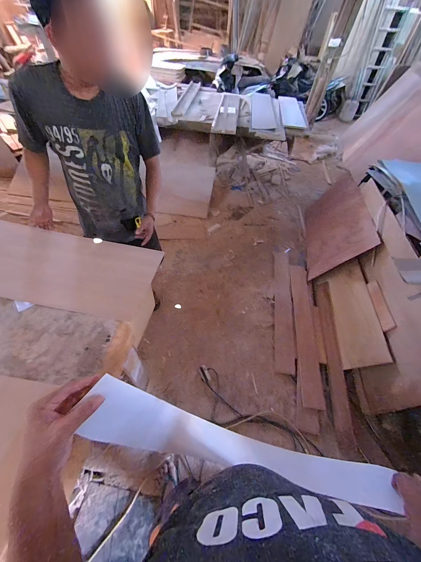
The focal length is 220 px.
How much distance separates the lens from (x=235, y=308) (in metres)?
1.91

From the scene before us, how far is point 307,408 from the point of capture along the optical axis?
55.39 inches

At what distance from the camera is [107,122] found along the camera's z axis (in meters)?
0.90

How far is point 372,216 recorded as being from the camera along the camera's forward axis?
5.980 feet

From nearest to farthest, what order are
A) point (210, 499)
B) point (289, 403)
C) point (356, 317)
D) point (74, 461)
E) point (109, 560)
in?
point (210, 499) → point (74, 461) → point (109, 560) → point (289, 403) → point (356, 317)

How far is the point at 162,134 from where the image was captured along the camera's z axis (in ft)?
8.08

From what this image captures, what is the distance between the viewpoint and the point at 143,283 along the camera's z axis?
1.13 m

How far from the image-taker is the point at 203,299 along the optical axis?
195.7 cm

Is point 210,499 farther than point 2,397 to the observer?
No

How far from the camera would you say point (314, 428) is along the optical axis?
4.448ft

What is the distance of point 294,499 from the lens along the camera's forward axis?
280 mm

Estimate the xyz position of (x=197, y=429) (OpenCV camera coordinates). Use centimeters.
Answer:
(-4.2, 48.5, 73.4)

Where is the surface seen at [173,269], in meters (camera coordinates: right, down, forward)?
(-0.331, -0.100, 2.008)

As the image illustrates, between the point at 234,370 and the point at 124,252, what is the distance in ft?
3.56

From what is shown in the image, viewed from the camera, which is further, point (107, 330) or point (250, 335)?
point (250, 335)

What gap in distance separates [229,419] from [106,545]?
30.77 inches

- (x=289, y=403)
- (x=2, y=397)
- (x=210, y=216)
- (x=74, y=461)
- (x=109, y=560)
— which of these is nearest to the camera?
(x=2, y=397)

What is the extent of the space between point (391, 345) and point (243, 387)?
950 millimetres

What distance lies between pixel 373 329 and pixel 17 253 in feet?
6.88

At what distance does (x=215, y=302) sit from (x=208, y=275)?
0.27 m

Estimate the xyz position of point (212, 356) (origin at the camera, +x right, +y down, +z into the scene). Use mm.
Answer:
(17, 553, 1653)

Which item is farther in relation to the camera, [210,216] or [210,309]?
[210,216]

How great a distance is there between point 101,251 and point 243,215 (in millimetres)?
1813
